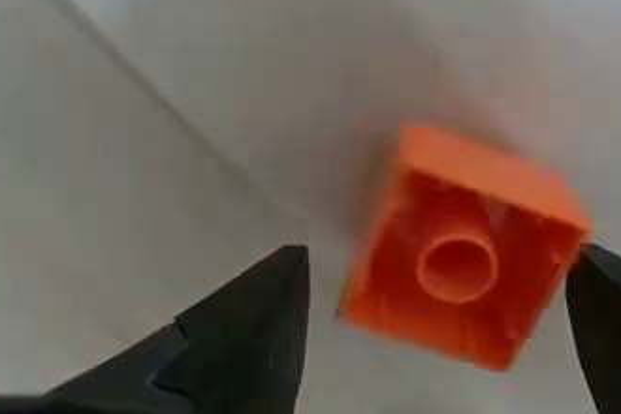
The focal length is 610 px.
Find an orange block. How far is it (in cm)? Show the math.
Location: (478, 230)
Edge pixels: (435, 349), (506, 154)
Size in the image = √((506 − 435)² + (349 − 154)²) = 208 px
Real size ≈ 3.6 cm
Depth = focal length × real size / size in the image = 610 × 3.6 / 208 = 10.6 cm
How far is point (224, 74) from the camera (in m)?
0.109
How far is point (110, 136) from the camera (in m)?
0.115
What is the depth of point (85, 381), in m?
0.063
